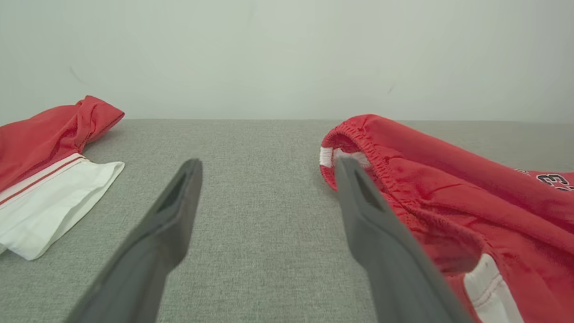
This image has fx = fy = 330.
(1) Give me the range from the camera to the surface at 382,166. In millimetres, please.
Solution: 271
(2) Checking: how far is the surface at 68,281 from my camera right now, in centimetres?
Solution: 21.0
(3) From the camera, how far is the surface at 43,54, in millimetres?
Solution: 533
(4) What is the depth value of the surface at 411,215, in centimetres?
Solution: 24.4
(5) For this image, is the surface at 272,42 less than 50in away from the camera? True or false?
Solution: True.
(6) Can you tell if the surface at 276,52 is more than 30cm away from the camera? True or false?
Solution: True.
